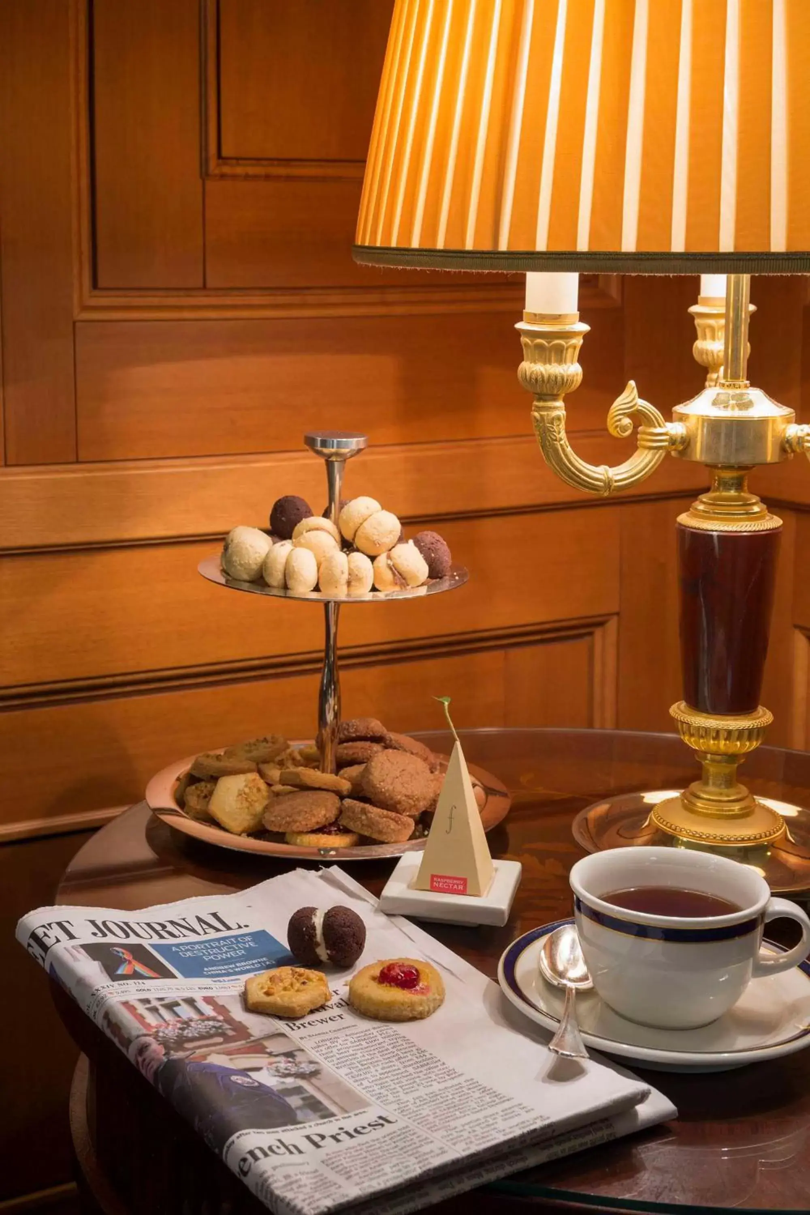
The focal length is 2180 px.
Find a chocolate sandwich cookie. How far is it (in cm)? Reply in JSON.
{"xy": [326, 936], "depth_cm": 116.1}
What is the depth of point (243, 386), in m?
1.82
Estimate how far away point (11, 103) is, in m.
1.67
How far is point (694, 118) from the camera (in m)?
1.09
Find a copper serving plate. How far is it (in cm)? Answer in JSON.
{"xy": [277, 847], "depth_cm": 132.1}
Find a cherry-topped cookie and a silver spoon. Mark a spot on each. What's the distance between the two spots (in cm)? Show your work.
Cherry-topped cookie: at (397, 989), depth ≈ 112.1 cm
Silver spoon: at (568, 978), depth ≈ 112.9 cm
Gap in the image plane ≈ 8.9 cm
Depth gap = 112.9 − 112.1 = 0.8 cm
Total distance = √(gap in the image plane² + depth gap²) = √(8.9² + 0.8²) = 8.9 cm
